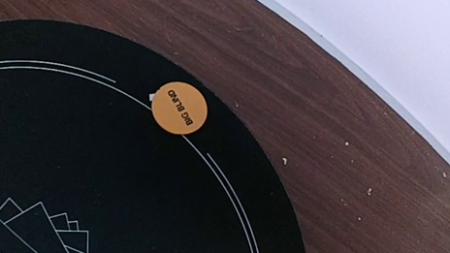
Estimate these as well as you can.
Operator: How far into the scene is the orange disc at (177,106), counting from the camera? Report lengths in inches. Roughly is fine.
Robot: approximately 11 in
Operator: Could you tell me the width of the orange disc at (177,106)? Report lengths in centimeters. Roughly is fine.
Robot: approximately 5 cm
